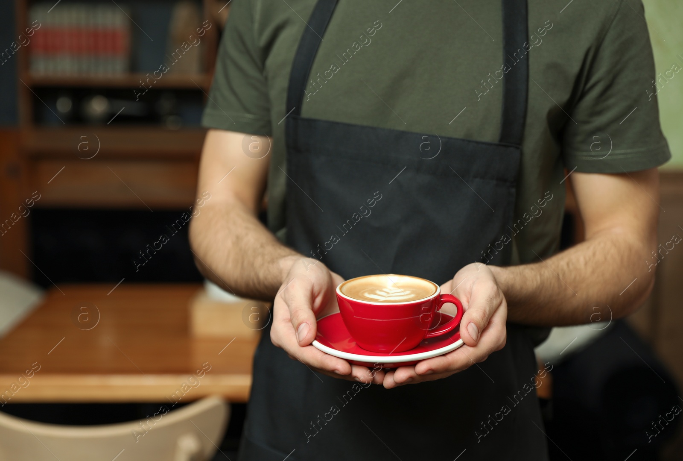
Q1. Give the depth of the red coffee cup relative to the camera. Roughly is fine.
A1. ~960 millimetres

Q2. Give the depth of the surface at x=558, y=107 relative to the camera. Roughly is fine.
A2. ~1104 millimetres

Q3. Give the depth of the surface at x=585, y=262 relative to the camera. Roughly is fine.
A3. ~1122 millimetres

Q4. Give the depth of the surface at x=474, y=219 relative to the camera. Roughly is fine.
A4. ~1128 millimetres

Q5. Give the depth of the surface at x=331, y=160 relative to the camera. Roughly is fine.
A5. ~1168 millimetres

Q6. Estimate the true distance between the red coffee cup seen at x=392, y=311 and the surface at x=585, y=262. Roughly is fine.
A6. ~299 millimetres

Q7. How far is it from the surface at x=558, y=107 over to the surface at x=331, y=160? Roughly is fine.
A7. ~290 millimetres

